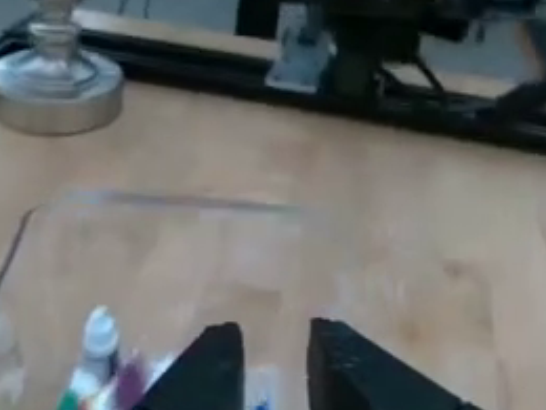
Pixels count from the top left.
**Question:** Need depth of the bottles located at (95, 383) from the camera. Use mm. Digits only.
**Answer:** 357

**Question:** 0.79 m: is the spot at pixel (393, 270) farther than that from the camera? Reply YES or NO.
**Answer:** NO

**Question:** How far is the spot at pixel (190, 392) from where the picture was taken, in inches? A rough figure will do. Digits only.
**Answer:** 3

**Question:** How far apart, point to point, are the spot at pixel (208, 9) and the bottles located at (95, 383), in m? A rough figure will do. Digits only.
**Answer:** 2.76

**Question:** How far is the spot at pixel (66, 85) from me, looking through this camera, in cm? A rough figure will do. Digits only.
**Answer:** 61

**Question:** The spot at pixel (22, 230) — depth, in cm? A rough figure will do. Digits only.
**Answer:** 48

